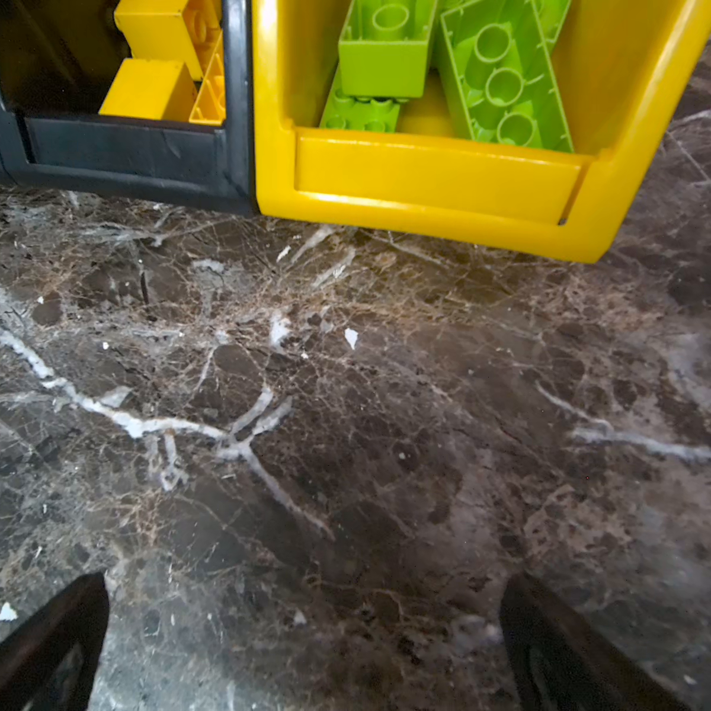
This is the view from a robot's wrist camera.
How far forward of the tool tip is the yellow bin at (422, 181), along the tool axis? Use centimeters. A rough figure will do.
8 cm
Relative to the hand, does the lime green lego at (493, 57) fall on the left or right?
right
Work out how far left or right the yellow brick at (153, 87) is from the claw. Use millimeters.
left 62 mm
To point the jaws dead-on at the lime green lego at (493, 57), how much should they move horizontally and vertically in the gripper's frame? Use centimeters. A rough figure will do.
right 8 cm, up 12 cm
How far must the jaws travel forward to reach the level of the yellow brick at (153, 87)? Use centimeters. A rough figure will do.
15 cm
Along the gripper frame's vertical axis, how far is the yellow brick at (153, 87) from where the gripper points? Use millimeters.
up 112 mm
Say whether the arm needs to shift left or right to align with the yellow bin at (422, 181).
right
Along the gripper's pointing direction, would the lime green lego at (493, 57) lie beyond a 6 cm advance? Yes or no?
yes
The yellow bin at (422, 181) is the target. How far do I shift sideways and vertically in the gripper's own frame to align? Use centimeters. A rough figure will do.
right 4 cm, up 8 cm
